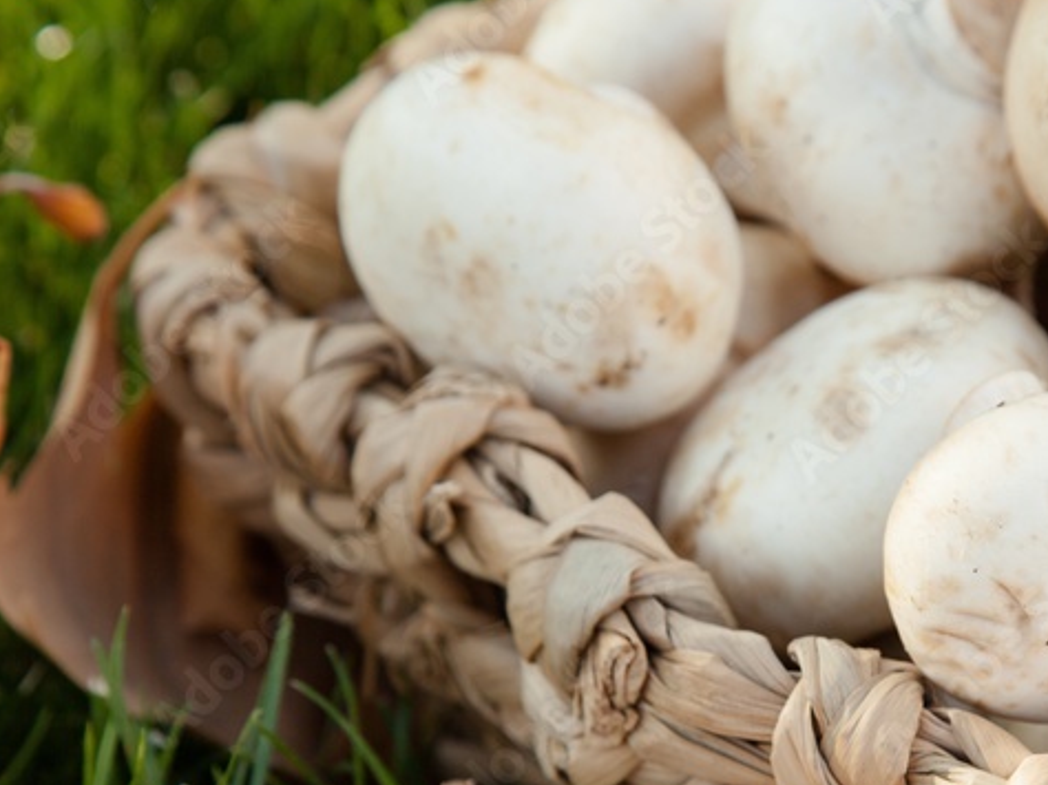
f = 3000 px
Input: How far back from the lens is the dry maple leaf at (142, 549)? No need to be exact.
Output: 418mm
